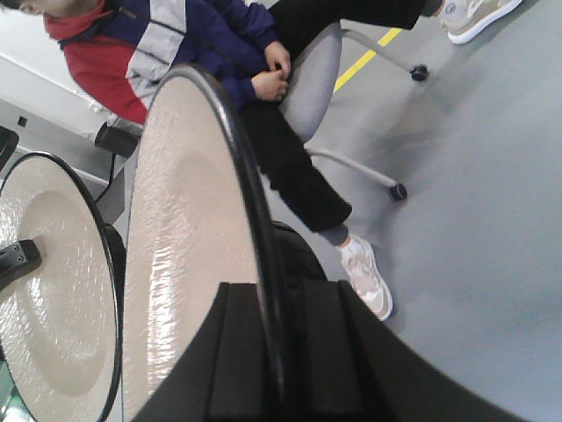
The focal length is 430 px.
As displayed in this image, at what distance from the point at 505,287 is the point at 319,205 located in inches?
21.25

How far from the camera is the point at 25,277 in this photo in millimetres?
406

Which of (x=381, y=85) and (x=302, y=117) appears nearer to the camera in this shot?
(x=302, y=117)

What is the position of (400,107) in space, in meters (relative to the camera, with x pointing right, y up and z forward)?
(0.459, 0.338, 1.665)

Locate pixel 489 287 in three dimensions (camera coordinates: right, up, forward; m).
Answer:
(0.548, -0.238, 1.150)

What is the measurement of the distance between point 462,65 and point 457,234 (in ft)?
2.056

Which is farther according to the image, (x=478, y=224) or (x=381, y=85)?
(x=381, y=85)

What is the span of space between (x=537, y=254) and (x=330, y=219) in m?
0.548

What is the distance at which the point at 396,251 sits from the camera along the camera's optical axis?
1.412m

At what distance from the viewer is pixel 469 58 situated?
1.512 m

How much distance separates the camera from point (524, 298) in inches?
42.39

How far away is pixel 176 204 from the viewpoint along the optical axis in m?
0.232

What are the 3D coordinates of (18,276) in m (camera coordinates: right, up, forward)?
(-0.240, -0.074, 0.404)

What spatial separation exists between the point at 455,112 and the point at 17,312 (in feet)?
4.582

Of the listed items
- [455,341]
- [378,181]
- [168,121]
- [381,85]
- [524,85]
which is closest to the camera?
[168,121]

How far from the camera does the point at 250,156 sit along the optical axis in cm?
10.8

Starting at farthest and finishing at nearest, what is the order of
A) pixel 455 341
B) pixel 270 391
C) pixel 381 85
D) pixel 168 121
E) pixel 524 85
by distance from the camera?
pixel 381 85, pixel 524 85, pixel 455 341, pixel 168 121, pixel 270 391

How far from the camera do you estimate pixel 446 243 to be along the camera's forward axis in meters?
1.294

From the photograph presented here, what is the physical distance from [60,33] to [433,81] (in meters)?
1.229

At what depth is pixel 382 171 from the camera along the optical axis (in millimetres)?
1595

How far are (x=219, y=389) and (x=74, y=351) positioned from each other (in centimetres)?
32.6

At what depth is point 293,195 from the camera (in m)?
1.326

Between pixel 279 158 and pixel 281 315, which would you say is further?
pixel 279 158
